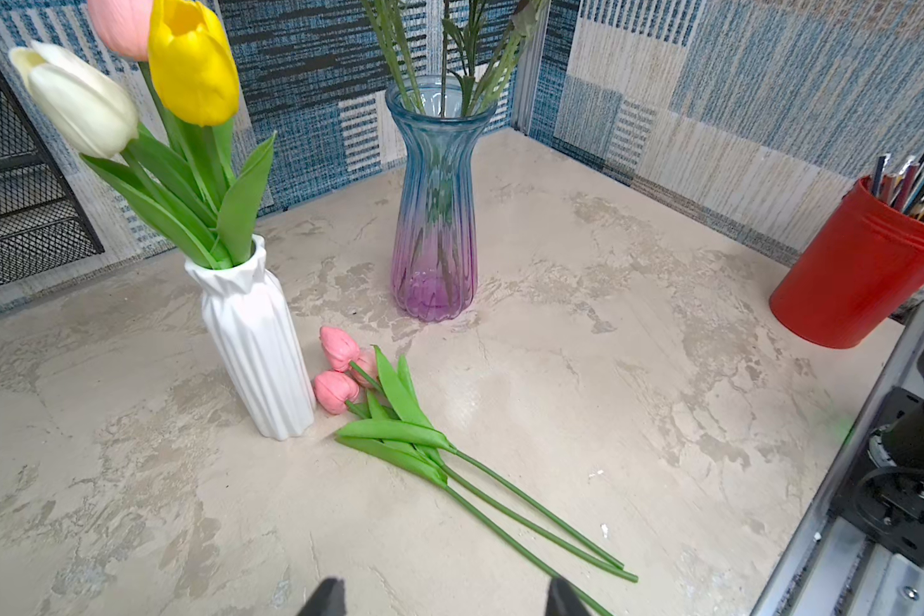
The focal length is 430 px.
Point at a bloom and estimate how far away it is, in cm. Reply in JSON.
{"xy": [82, 99], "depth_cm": 17.2}
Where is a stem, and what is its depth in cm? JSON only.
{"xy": [466, 456], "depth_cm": 38.4}
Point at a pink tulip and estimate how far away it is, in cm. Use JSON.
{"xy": [335, 388], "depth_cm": 40.7}
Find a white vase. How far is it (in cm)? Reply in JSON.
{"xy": [246, 314], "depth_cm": 29.5}
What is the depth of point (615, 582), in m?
0.339
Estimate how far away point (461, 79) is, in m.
0.396
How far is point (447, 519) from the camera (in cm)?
36.5
